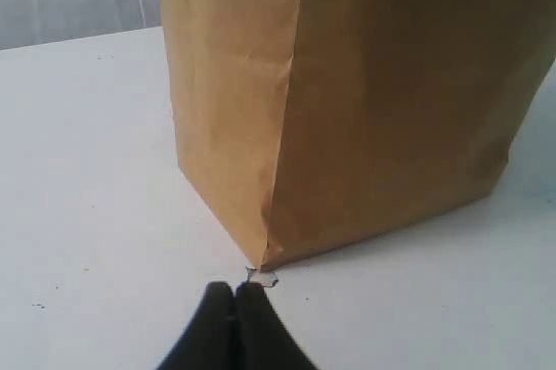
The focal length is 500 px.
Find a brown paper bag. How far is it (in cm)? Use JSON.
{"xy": [352, 97], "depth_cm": 25.7}
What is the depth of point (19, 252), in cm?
34.5
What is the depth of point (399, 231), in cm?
34.3
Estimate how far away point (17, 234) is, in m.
0.362
